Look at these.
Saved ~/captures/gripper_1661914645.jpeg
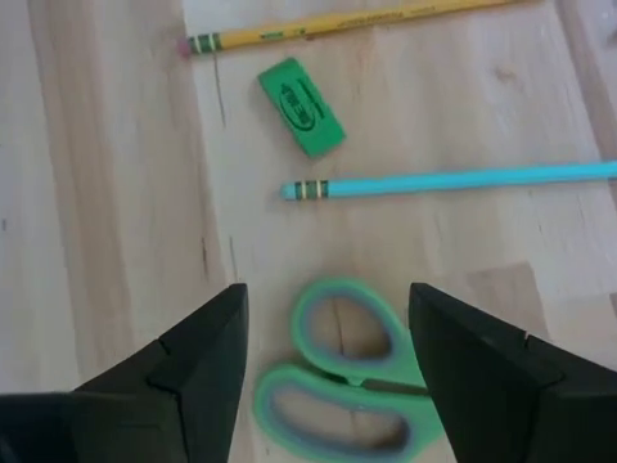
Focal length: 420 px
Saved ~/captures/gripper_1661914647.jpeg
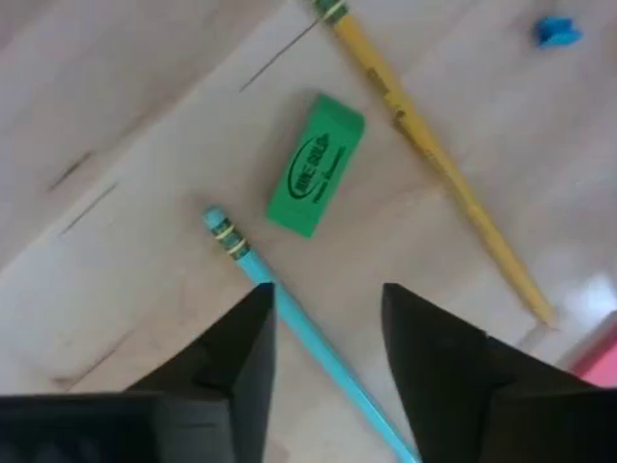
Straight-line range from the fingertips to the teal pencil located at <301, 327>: 0.060 m.
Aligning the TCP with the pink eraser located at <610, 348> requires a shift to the right.
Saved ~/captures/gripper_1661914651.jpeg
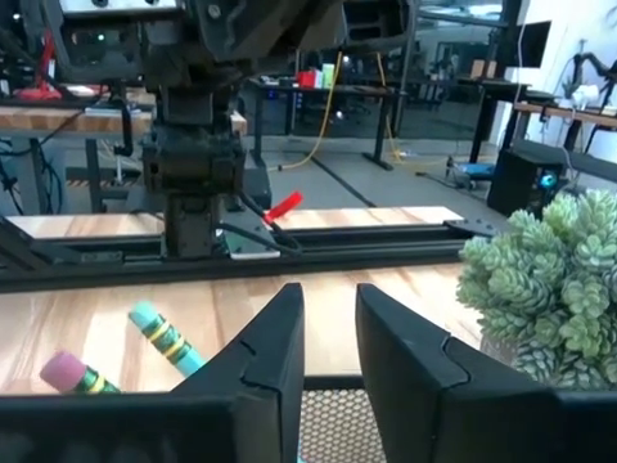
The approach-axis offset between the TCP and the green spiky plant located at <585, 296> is 0.080 m.
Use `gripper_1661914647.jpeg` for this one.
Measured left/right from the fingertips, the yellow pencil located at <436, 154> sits 0.043 m right.
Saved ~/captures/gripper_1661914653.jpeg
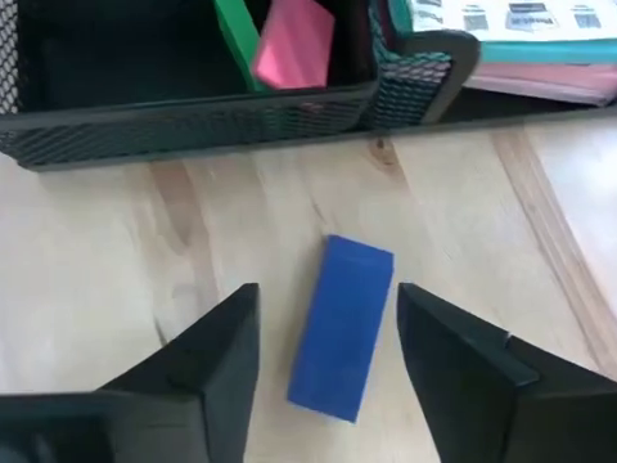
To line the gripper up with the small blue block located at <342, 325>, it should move 0.002 m right and 0.011 m down.
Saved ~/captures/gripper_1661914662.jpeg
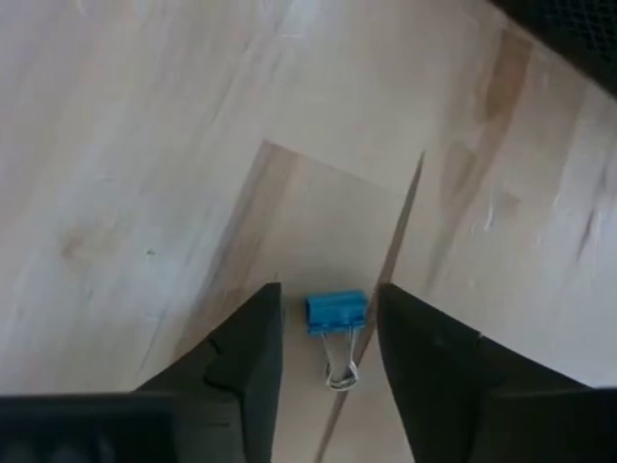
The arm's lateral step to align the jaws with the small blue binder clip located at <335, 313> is 0.001 m left.
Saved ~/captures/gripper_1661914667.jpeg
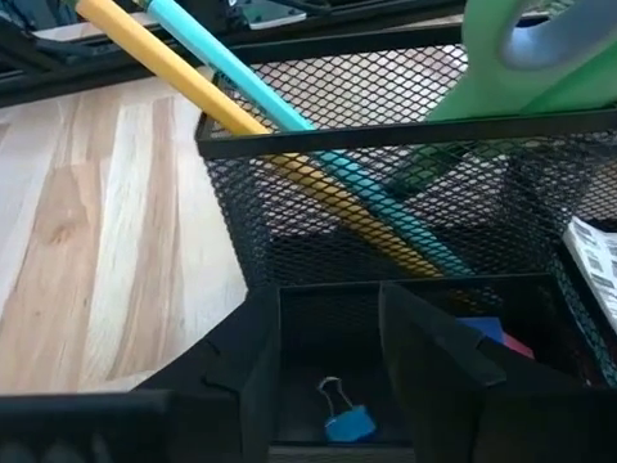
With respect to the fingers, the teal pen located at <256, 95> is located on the left.
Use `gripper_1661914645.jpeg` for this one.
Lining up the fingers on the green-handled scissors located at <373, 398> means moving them 0.021 m right and 0.071 m down.
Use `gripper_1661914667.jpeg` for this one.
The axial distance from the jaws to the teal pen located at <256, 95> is 0.023 m.
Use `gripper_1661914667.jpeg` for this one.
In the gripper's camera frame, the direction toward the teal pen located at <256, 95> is up.
